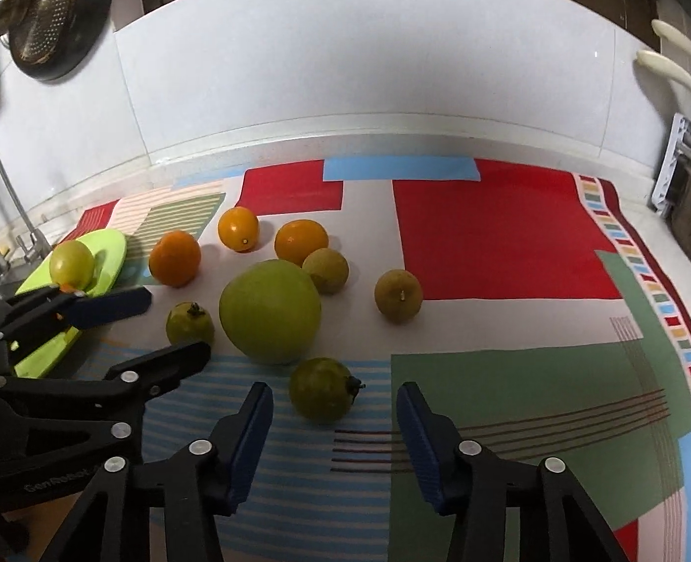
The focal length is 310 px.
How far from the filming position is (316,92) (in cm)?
27.6

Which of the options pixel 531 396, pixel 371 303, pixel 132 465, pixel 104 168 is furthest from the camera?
pixel 104 168

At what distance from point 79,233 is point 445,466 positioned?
0.476 meters

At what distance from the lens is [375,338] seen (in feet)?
0.521

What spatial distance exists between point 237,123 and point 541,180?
338 millimetres

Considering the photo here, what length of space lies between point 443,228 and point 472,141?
139mm

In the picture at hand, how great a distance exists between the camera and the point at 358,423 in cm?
12.5

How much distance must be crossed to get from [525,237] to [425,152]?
144mm

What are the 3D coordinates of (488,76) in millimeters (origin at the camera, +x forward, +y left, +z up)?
(244, -152, 219)

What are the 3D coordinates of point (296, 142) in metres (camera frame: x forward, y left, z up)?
(0.301, 0.051, 0.149)

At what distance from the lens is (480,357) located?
14.5 centimetres

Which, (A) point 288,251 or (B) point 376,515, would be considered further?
(A) point 288,251

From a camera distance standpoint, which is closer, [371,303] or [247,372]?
[247,372]

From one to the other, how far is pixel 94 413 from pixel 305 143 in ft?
0.992

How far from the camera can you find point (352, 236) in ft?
0.747

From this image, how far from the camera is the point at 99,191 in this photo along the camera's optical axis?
33.1 cm

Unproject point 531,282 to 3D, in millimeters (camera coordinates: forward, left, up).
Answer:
(180, -126, 1)

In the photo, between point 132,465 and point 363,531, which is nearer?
point 132,465

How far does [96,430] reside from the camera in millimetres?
64

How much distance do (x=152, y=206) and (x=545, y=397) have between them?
41.2cm

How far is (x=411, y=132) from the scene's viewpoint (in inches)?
11.37

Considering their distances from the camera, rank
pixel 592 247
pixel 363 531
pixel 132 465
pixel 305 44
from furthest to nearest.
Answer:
1. pixel 305 44
2. pixel 592 247
3. pixel 363 531
4. pixel 132 465

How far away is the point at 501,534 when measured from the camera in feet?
0.132
